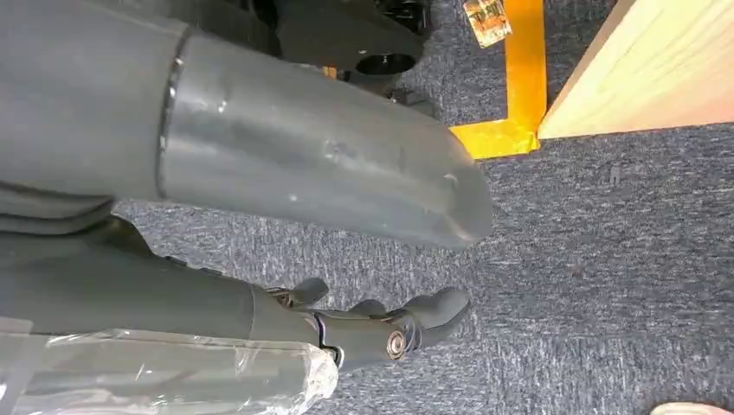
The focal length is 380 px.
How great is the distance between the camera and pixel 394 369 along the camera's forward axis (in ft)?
2.228

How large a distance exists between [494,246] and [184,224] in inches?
25.16

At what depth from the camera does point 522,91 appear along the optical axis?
61.0cm

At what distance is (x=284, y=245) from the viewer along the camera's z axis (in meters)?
0.743

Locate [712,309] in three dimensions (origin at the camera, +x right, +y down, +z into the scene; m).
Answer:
(0.501, 0.145, 0.539)

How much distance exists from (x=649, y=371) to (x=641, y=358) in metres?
0.021

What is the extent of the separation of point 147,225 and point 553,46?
88.7 centimetres

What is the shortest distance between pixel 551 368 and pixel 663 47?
0.508 meters

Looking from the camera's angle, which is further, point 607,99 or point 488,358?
point 488,358

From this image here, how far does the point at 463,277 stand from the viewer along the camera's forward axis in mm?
642

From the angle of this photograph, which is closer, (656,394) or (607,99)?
(607,99)

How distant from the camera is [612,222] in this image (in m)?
0.574

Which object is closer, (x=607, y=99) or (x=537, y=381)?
(x=607, y=99)

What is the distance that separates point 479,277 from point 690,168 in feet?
1.136

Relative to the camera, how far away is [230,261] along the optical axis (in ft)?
2.558

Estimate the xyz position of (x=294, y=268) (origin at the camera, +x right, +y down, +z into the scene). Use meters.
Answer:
(-0.143, 0.115, 0.737)

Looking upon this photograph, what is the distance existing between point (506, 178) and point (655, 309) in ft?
0.962

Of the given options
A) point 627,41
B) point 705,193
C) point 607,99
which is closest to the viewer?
point 627,41

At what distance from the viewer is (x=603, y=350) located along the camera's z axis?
0.579m

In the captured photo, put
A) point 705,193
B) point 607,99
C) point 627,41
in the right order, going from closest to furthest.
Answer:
point 627,41, point 607,99, point 705,193

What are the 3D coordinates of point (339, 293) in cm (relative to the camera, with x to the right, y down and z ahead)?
(-5.2, 15.8, 70.9)

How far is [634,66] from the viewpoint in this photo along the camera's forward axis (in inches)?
11.88

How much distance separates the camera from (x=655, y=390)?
0.560 meters
